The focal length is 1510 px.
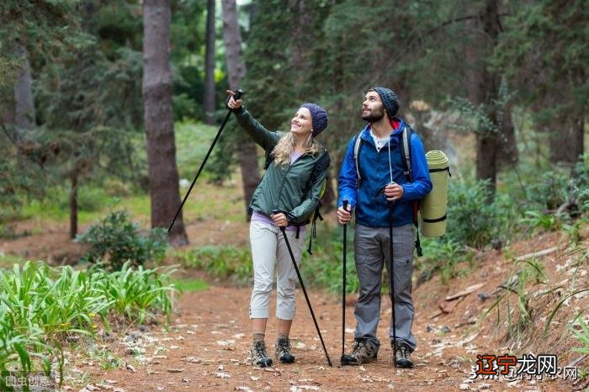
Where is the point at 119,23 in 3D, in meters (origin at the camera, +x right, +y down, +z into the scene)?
(-4.61, -4.52, 39.69)

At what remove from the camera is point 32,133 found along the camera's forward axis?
3102cm

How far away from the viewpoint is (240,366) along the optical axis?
36.3 feet

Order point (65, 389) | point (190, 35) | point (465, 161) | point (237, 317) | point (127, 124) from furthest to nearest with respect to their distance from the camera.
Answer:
point (190, 35)
point (465, 161)
point (127, 124)
point (237, 317)
point (65, 389)

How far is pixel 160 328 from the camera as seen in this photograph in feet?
47.0

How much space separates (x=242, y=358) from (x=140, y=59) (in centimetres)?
2274

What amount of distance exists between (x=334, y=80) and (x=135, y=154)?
35.2 ft

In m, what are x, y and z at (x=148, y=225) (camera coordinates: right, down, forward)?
(-3.80, 0.76, 39.37)

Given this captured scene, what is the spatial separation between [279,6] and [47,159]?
6.99 metres

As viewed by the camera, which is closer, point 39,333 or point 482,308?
point 39,333

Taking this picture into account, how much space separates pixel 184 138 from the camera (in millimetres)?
58219

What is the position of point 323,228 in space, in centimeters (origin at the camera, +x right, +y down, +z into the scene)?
(52, 58, 2697)

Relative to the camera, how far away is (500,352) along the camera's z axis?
12078mm

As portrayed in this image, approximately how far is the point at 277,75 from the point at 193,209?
17.1m

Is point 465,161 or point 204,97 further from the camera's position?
point 204,97

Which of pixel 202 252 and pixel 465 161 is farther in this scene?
pixel 465 161

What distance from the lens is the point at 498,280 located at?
15.5 m

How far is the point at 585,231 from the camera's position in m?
14.6

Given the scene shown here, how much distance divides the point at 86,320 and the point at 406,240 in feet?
8.37

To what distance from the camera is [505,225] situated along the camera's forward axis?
1786 centimetres

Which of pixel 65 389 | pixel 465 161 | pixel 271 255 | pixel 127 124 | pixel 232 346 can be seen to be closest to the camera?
pixel 65 389

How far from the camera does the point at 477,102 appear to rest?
23.9 metres

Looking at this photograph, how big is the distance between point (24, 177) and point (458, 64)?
879 centimetres
